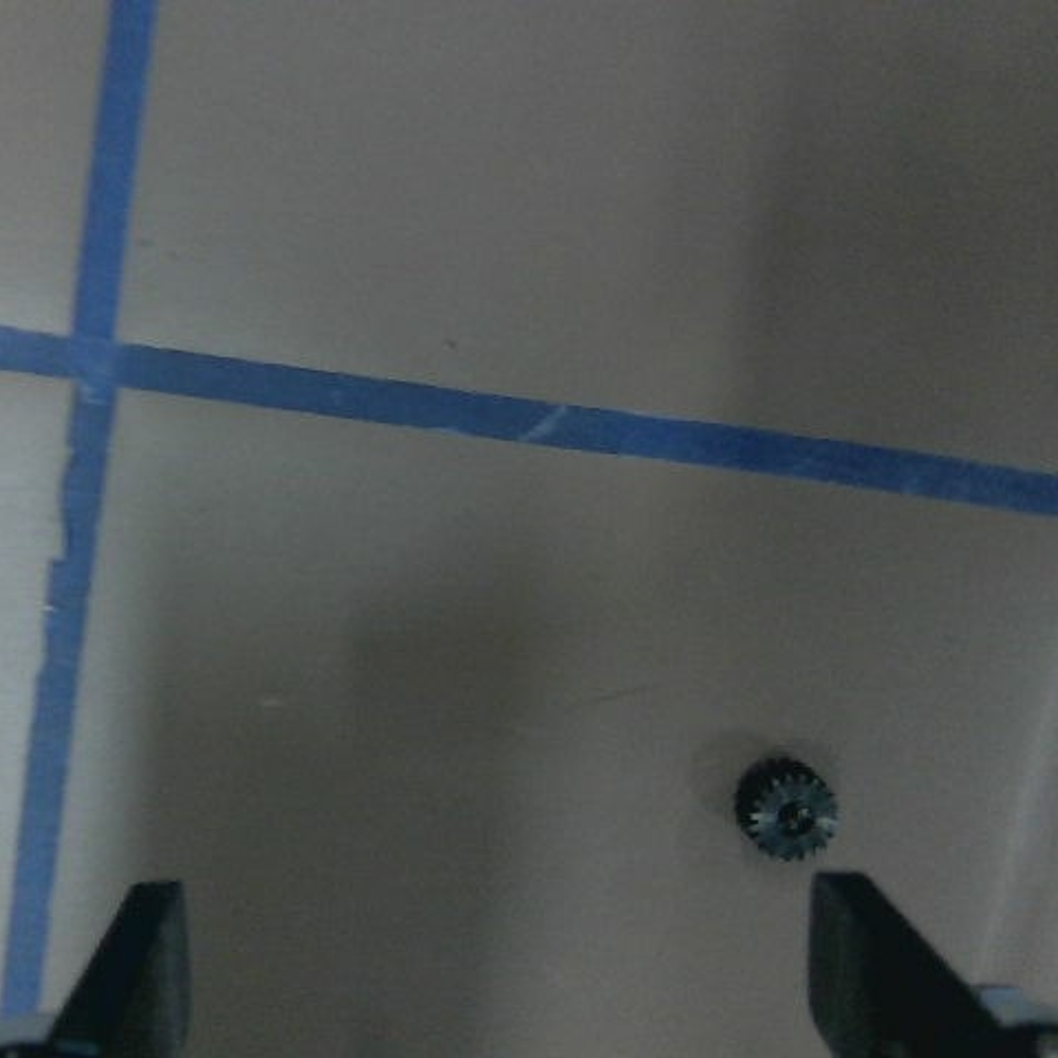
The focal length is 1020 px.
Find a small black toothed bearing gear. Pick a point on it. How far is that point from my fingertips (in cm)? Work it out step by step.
Where the fingertips would meet: pixel (490, 898), depth ≈ 16.0 cm
Small black toothed bearing gear: pixel (785, 805), depth ≈ 23.3 cm
Forward = object depth - fingertip depth = 23.3 - 16.0 = 7.3 cm
Right of the fingertips ≈ 7.3 cm
Down from the fingertips ≈ 0.5 cm
Distance = √(forward² + right² + down²) = √(7.3² + 7.3² + 0.5²) = 10.3 cm
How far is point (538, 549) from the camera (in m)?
0.224
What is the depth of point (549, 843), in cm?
23.5
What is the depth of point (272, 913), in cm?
23.7
